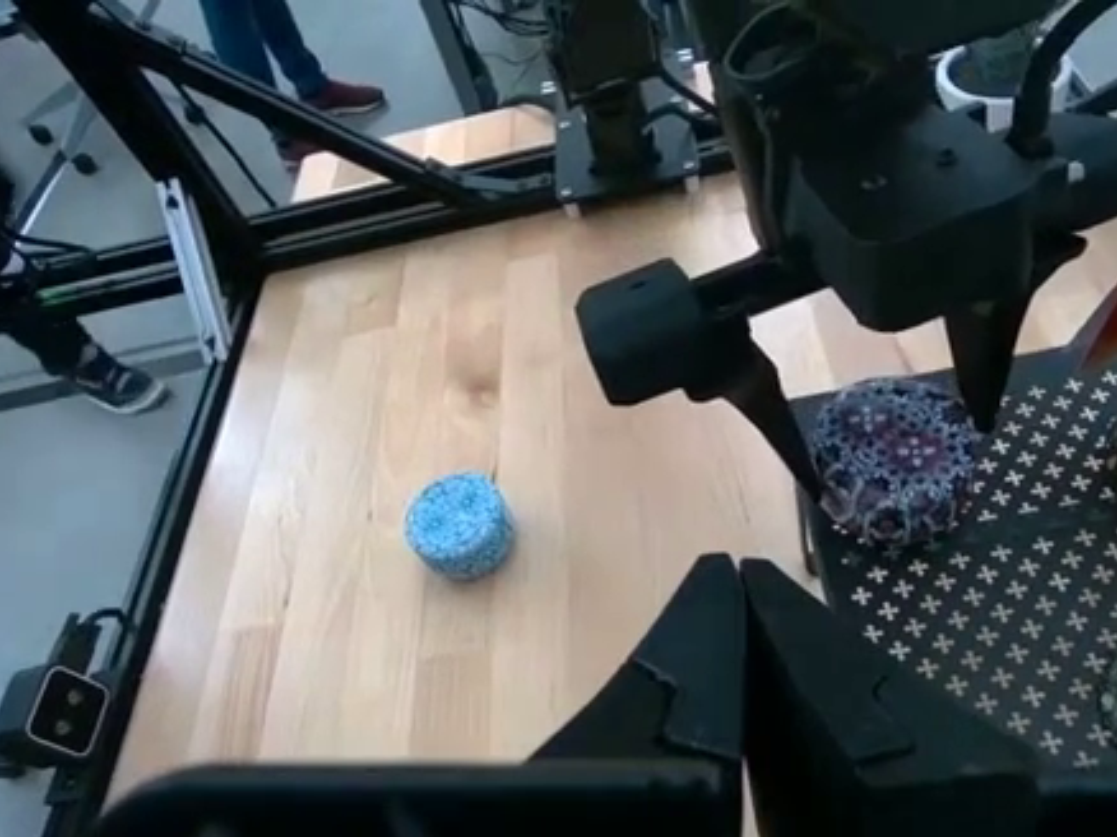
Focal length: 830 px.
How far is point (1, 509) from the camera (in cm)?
185.1
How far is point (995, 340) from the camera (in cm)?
28.8
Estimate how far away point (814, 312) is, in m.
0.60
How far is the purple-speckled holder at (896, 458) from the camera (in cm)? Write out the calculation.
True size: about 6.9 cm
Edge pixels: (883, 379), (913, 542)
Apparent size = sqrt((913 - 883)^2 + (542 - 379)^2) = 166 px
Distance from the camera = focal length * true size / apparent size = 830 * 6.9 / 166 = 34.5 cm
